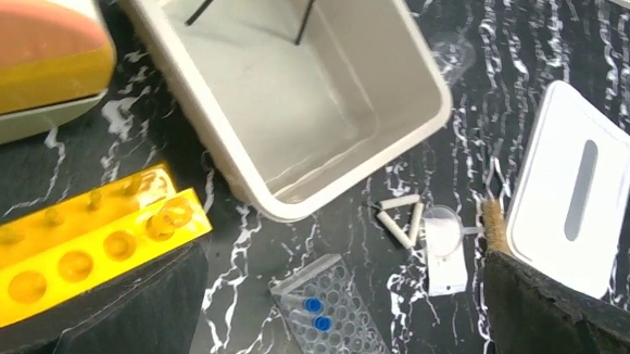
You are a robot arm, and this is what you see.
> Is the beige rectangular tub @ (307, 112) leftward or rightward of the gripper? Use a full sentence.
The lateral correction needed for the beige rectangular tub is to the left.
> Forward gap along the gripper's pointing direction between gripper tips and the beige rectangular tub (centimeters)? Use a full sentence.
Depth-wise, along the approach, the beige rectangular tub lies in front of the fingers by 32.6 centimetres.
